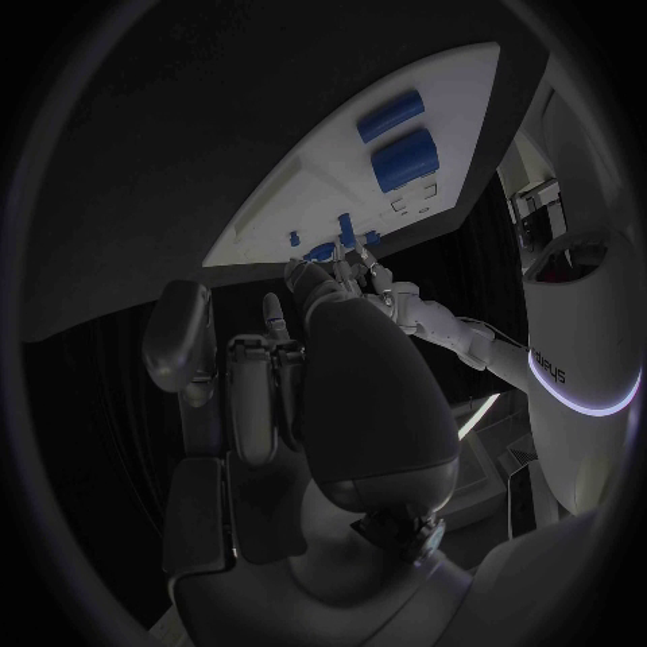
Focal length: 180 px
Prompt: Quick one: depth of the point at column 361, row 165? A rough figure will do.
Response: 160 millimetres

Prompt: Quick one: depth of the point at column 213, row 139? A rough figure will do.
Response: 91 millimetres

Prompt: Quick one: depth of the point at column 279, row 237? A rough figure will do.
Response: 245 millimetres

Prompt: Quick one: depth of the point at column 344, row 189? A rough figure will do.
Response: 193 millimetres

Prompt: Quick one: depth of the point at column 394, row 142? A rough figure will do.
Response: 130 millimetres

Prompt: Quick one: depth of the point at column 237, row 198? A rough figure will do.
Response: 165 millimetres

